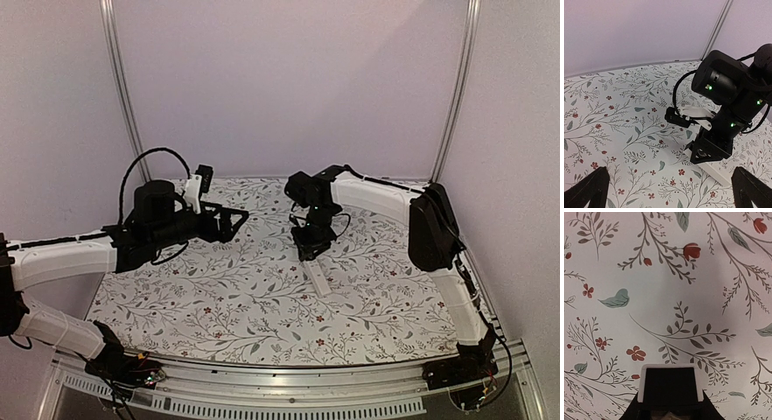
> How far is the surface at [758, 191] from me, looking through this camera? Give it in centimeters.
6.0 cm.
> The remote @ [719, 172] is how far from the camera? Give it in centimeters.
31.7 cm.
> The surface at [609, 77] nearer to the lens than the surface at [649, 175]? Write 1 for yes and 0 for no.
0
